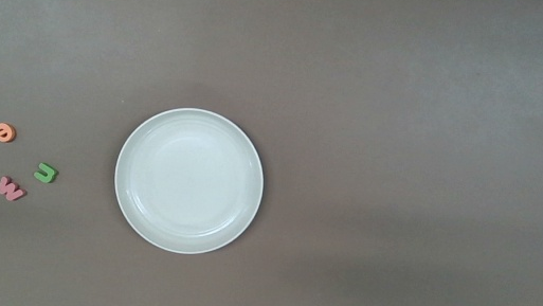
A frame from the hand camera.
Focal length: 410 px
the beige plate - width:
0.200 m
